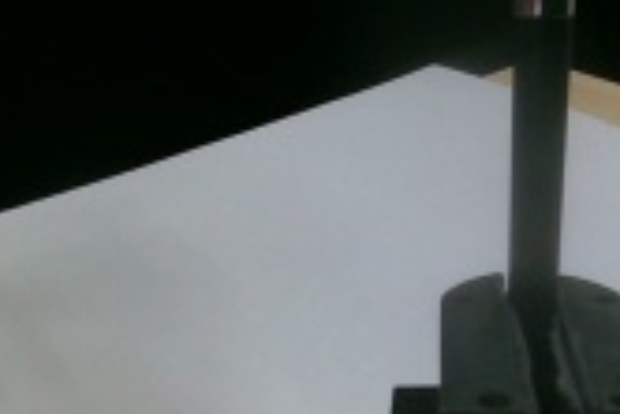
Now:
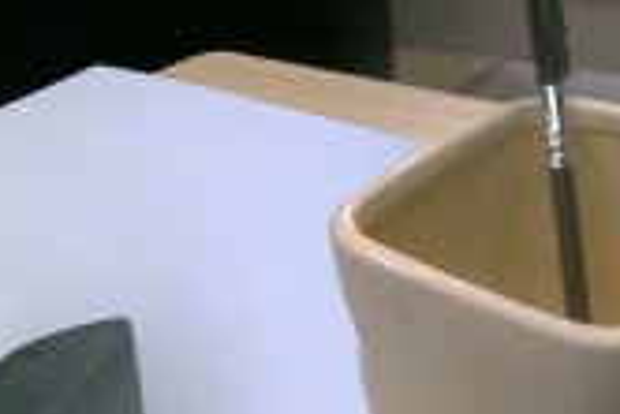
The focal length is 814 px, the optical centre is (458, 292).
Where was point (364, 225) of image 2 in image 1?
out of view
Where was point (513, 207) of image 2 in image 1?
out of view
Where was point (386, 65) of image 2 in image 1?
out of view
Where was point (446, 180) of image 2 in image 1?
out of view
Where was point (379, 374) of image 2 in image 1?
out of view
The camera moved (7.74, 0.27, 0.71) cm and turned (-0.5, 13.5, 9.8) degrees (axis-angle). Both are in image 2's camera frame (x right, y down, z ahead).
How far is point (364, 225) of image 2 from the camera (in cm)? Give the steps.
Match in image 1: out of view, so can't triangulate
Estimated depth ≈ 16.9 cm
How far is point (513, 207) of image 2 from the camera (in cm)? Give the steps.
Match in image 1: out of view, so can't triangulate
Estimated depth ≈ 21.2 cm
